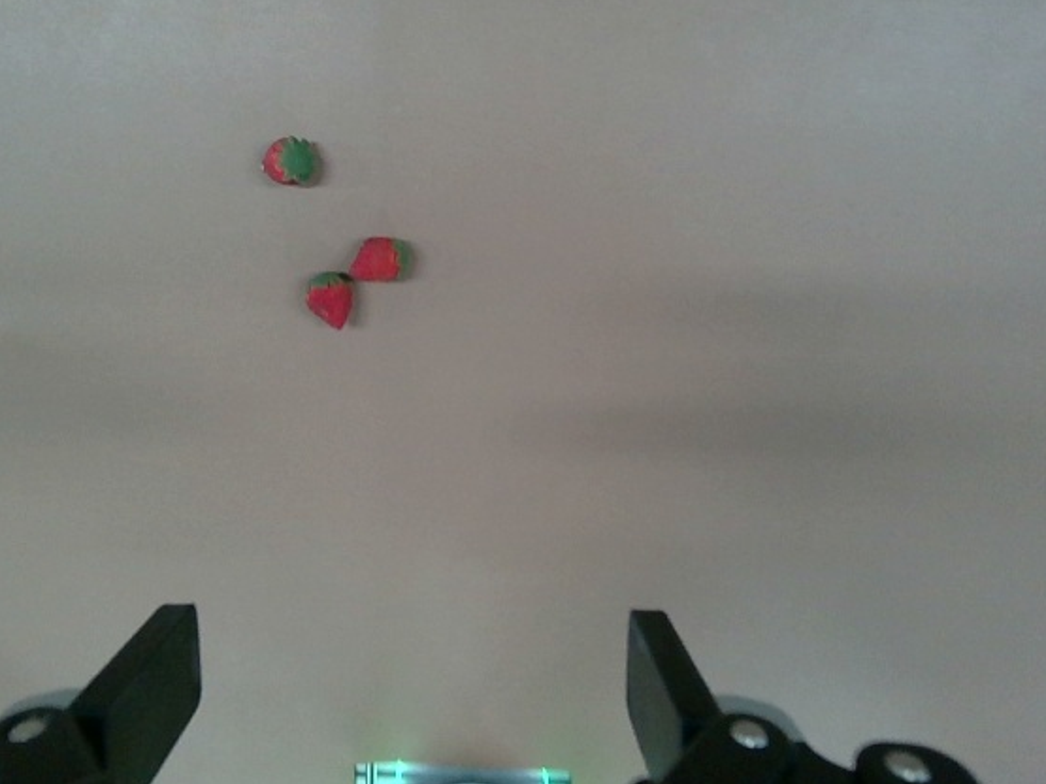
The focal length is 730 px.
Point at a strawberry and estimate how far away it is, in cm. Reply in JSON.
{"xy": [332, 289], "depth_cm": 49.3}
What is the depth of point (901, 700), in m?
0.626
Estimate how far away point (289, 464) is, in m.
0.559
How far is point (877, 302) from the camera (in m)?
0.515
